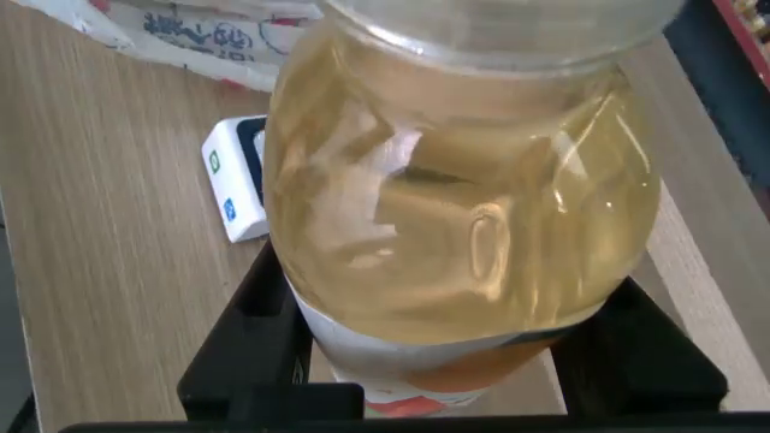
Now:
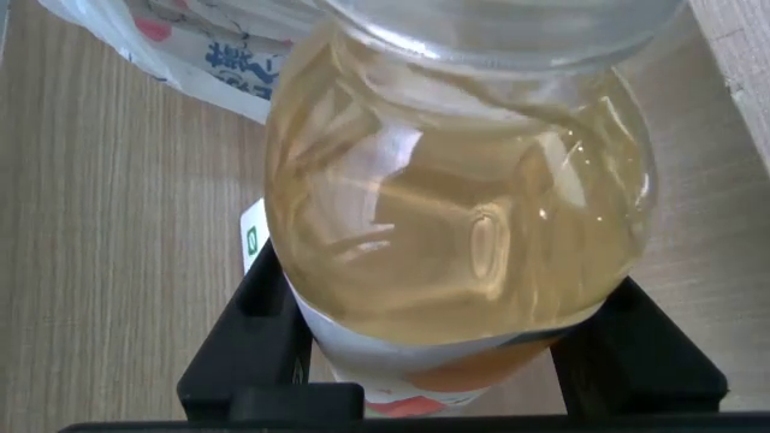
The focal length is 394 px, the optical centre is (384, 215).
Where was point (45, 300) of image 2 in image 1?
[62, 219]
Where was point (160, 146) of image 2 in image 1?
[123, 100]
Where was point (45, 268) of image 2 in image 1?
[56, 197]
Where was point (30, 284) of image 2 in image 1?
[48, 209]
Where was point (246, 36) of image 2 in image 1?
[173, 5]
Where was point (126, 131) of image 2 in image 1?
[93, 91]
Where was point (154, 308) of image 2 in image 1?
[147, 220]
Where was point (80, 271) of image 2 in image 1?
[83, 197]
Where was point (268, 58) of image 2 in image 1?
[197, 23]
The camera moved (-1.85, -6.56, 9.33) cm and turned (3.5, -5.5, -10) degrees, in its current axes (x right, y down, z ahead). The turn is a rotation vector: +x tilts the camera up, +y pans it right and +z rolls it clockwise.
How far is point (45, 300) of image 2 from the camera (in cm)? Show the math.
In image 1: (62, 219)
Lens distortion: small
With the camera's turn undone = (62, 219) rotated by (-3.5, 5.5, 10) degrees = (123, 193)
Shift in y = 193 - 300 = -107 px
Pixels from centre = 193 - 215 = -22 px
Depth = (focal length * move down - pixels from centre * move ahead) / shift = (394 * (-6.56) - (-22) * 9.33) / (-107) = (-2584.64 - (-205.26)) / (-107) = -2379.38 / (-107) = 22.2 cm
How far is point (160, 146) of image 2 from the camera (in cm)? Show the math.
In image 1: (123, 100)
Lens distortion: small
With the camera's turn undone = (123, 100) rotated by (-3.5, 5.5, 10) degrees = (198, 94)
Shift in y = 94 - 146 = -52 px
Pixels from centre = 94 - 215 = -121 px
Depth = (focal length * move down - pixels from centre * move ahead) / shift = (394 * (-6.56) - (-121) * 9.33) / (-52) = (-2584.64 - (-1128.93)) / (-52) = -1455.71 / (-52) = 28.0 cm
